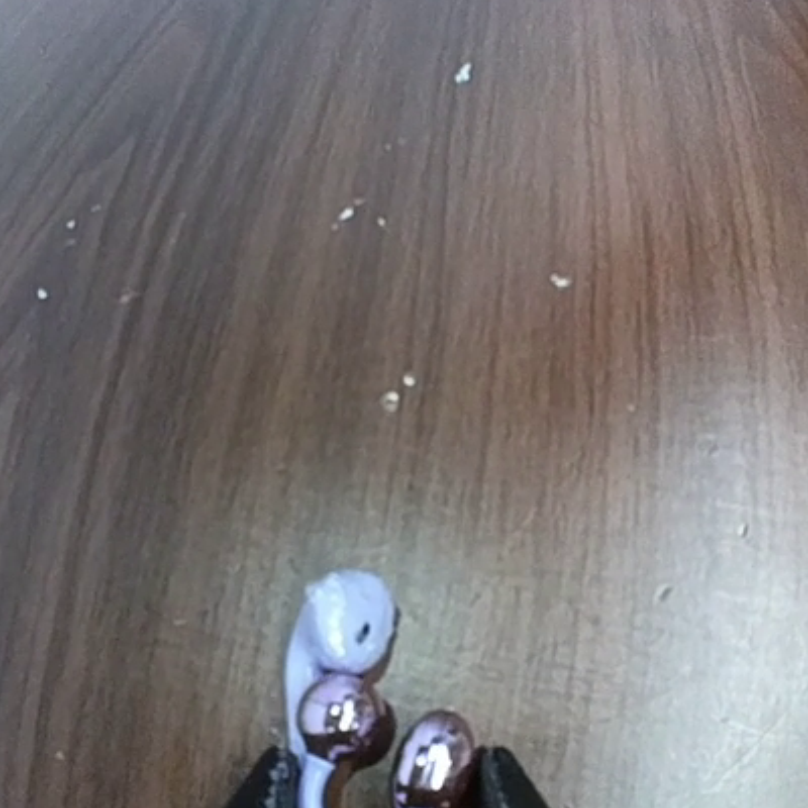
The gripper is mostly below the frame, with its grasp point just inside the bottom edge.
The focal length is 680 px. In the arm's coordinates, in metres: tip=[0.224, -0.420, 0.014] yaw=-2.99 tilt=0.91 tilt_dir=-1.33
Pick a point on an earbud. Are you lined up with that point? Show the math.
Earbud: at (348, 720)
Spot straight below the gripper: (388, 778)
Error right in the image ≈ -0.005 m
Error up in the image ≈ 0.008 m
Image right, in the arm's axes = (cos(yaw), sin(yaw)) = (cos(-2.99), sin(-2.99)) = (-0.989, -0.151)
Image up, in the arm's axes = (-sin(yaw), cos(yaw)) = (0.151, -0.989)
Move = error right × image right + error up × image up = -0.005 × (-0.989, -0.151) + 0.008 × (0.151, -0.989) = (0.006, -0.007) m
New position = tip + move = (0.224, -0.420) + (0.006, -0.007) = (0.230, -0.427) m
Distance to move = √(0.006² + (-0.007)²) = 0.009 m
Lined up (within 0.02 m)? 0.009 < 0.02, so yes
